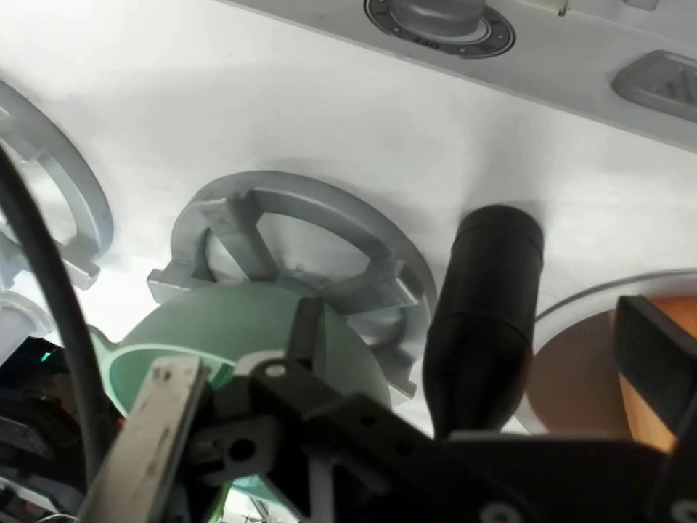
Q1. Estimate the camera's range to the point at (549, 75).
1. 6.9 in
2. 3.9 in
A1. 1

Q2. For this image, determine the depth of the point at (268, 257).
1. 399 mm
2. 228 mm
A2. 2

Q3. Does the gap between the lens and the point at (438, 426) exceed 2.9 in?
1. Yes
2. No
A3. 1

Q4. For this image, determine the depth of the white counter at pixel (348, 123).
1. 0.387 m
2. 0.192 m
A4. 2

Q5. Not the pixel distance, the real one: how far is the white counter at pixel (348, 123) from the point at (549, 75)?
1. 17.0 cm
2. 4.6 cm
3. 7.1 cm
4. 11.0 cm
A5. 3

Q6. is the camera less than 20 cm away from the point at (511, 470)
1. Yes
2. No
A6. 1

